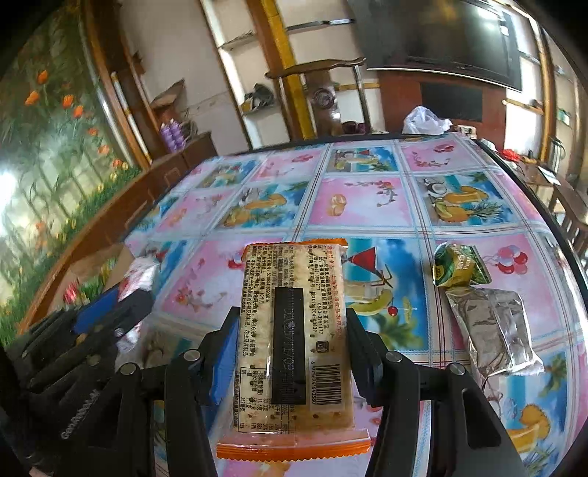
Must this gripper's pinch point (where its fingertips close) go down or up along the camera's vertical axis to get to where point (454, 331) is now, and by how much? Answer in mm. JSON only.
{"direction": "down", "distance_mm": 26}

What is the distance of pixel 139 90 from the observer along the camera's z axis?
952mm

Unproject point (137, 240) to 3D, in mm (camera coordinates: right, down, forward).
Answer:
(-307, -25, 378)

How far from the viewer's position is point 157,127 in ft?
3.835

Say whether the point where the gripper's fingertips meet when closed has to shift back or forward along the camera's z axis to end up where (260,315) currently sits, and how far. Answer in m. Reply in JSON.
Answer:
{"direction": "back", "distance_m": 0.021}

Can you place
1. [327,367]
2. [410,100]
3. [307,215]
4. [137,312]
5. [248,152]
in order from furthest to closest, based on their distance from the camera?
[410,100] → [248,152] → [307,215] → [137,312] → [327,367]

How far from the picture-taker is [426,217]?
0.234 metres

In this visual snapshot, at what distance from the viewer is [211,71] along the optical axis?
3.758ft

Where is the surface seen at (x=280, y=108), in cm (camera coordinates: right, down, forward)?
(-6.6, -95.3, 125.6)

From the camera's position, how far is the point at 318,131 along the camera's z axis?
947 mm

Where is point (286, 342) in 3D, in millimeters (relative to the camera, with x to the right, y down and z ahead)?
(-2, 42, 100)

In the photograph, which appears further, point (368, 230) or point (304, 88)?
point (304, 88)

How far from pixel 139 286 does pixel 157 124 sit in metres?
1.598

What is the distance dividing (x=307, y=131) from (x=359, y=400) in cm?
149.2

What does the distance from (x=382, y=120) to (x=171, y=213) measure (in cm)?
144.8

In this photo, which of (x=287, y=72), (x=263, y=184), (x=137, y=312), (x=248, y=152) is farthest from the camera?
(x=287, y=72)

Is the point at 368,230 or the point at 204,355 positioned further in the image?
the point at 368,230

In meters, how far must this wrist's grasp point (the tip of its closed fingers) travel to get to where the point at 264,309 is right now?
0.025

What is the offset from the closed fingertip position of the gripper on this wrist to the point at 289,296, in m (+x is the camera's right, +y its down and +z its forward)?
(-0.001, -0.014, -0.015)

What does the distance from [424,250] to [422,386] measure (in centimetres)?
17.6

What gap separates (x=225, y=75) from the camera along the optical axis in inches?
39.69

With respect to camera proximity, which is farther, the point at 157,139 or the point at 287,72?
the point at 157,139

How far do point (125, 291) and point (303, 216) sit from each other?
0.743 ft

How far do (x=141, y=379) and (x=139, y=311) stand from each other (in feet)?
0.226

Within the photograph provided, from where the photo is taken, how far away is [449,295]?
151 mm

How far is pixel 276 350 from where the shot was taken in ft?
0.321

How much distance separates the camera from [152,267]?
13.1cm
